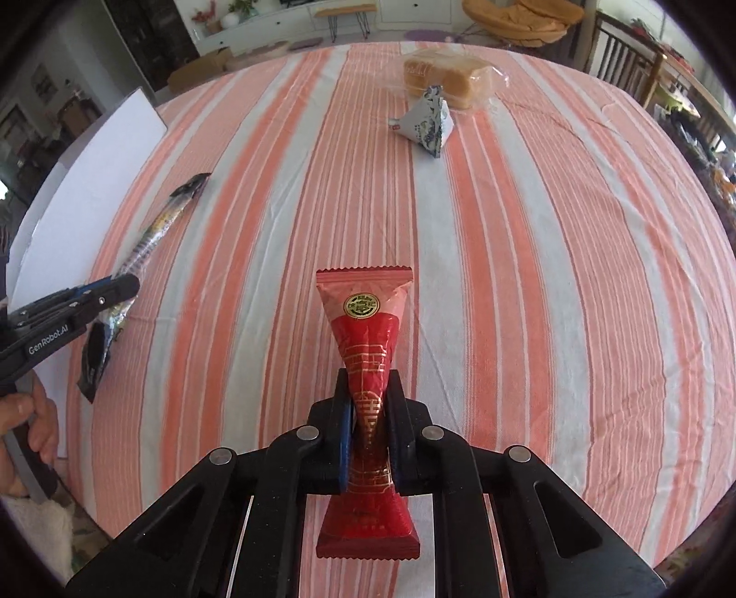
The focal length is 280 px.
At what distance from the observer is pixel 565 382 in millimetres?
127

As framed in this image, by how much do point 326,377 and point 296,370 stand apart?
0.058 ft

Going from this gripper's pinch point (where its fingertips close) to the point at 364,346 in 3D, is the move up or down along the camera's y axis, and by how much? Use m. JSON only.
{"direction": "up", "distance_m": 0.021}

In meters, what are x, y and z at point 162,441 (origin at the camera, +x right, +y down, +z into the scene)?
(-0.139, 0.095, 0.141)

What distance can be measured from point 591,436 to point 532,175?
0.638ft

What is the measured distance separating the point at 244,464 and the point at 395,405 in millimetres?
54

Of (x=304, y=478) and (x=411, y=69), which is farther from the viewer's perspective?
(x=411, y=69)

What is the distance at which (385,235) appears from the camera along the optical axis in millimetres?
175

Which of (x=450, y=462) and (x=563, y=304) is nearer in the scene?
(x=450, y=462)

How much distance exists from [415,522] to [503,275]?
0.148m

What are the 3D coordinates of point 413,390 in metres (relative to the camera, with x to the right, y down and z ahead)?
(0.025, 0.044, 0.139)

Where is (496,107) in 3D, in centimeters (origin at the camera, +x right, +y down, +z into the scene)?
(13.9, -20.5, 22.1)

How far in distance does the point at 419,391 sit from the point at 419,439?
0.207ft

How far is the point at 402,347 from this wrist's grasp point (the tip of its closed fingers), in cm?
3.0

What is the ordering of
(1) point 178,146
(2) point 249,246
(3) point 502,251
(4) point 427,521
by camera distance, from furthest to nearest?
(1) point 178,146 → (2) point 249,246 → (3) point 502,251 → (4) point 427,521

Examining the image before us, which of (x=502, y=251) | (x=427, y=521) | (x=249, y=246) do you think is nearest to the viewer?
(x=427, y=521)

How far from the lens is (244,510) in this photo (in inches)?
2.39

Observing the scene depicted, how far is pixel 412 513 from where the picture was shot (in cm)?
11.4

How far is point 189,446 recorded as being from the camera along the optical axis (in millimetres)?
139

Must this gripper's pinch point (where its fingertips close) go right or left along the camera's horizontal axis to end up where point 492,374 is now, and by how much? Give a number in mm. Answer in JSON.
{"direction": "right", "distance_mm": 67}

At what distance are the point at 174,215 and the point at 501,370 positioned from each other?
0.286 m

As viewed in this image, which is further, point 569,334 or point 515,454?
point 569,334

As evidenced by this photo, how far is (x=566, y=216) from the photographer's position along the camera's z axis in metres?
0.165

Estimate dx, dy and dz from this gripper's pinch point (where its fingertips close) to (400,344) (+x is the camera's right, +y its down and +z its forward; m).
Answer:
(0.018, -0.015, 0.020)

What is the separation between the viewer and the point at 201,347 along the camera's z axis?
0.163 m

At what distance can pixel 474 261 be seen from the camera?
0.529ft

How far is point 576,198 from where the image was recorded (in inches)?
6.70
